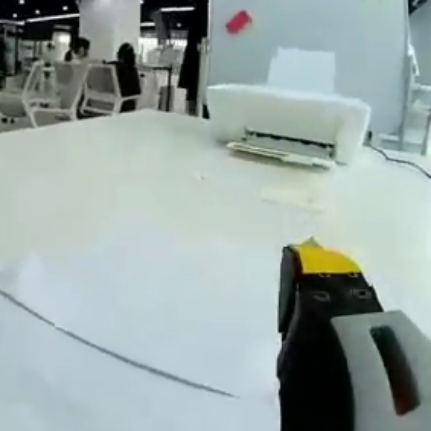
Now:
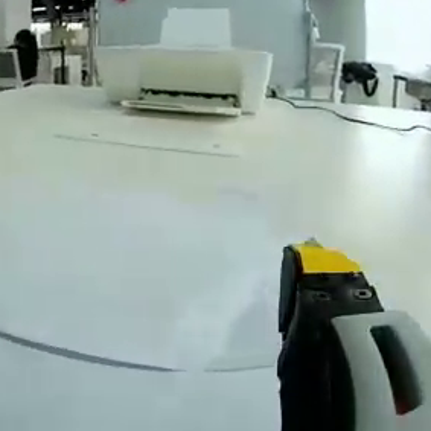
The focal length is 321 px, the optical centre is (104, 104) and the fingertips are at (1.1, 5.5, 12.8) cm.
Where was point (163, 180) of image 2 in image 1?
[256, 233]
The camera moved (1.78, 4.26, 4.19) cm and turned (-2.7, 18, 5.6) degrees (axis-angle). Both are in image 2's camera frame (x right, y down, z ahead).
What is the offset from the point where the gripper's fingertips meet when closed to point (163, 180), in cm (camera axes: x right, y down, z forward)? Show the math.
In image 1: (256, 233)
Lens distortion: too large to triangulate
Estimated depth ≈ 34.9 cm
Right of the camera ≈ 6.6 cm
Down from the camera ≈ 8.5 cm
From the fingertips = (right, down, depth) − fingertips = (6.6, 8.5, 34.9) − (1.1, 5.5, 12.8) = (5.5, 3.0, 22.1) cm
Between the fingers? no
